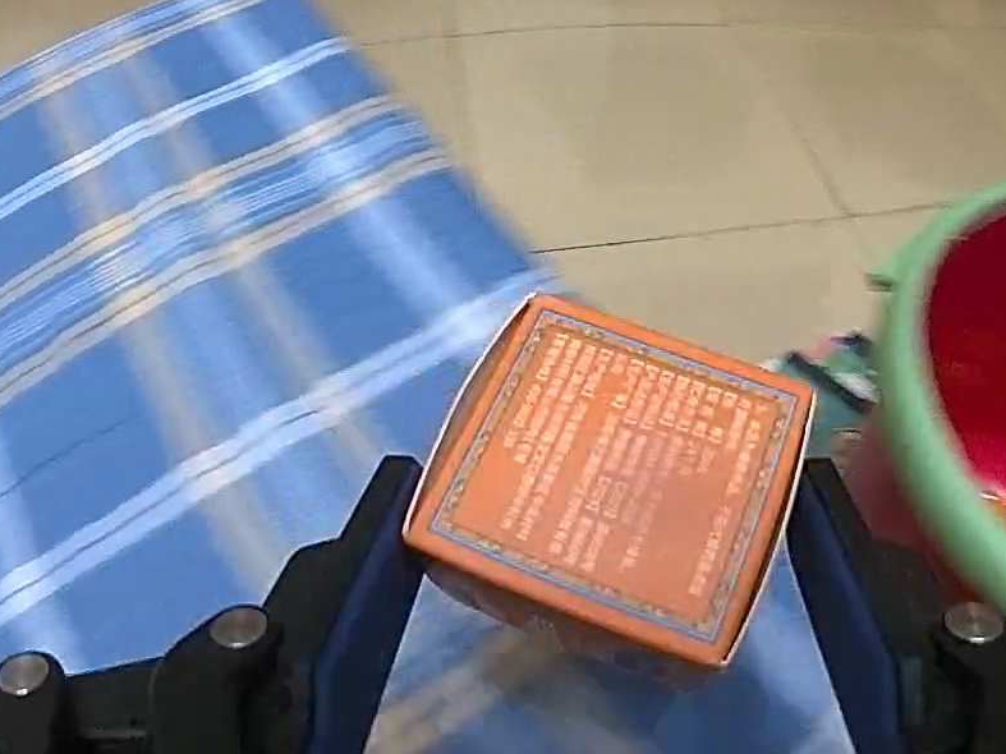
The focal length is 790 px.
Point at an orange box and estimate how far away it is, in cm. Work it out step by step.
Location: (609, 484)
Endpoints: (444, 427), (774, 545)
Size in pixels = sqrt((774 - 444)^2 + (545 - 427)^2) = 350 px
Physical size: about 4.8 cm
Depth = focal length * physical size / size in pixels = 790 * 4.8 / 350 = 10.8 cm
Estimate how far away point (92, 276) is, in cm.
21.7
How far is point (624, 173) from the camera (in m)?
1.09
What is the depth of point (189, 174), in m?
0.25
